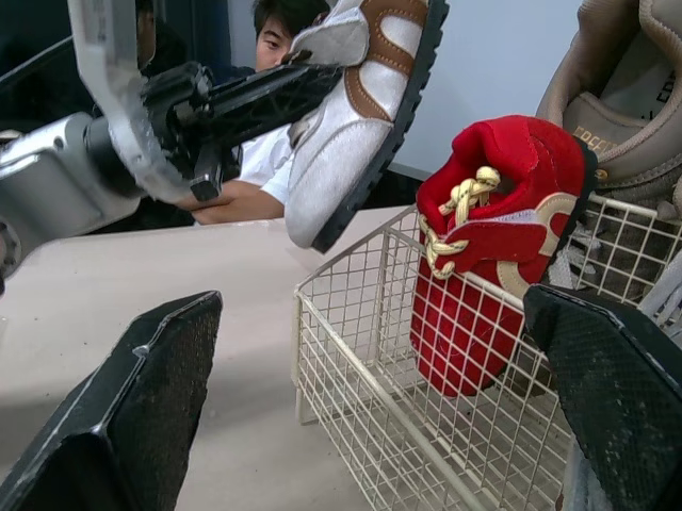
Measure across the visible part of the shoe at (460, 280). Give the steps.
Real size: about 15.1 cm
Edge pixels: (418, 367), (540, 120)
Size in pixels = sqrt((540 - 418)^2 + (367 - 120)^2) = 275 px
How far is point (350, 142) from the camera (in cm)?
20.5
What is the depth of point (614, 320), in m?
0.071
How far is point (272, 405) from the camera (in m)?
0.311
